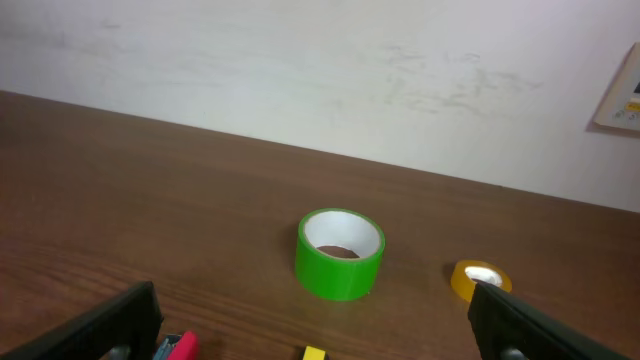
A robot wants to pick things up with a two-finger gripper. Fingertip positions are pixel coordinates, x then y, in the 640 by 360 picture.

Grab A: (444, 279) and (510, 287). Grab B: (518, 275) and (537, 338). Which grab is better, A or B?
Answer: A

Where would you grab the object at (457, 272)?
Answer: [[445, 261], [515, 304]]

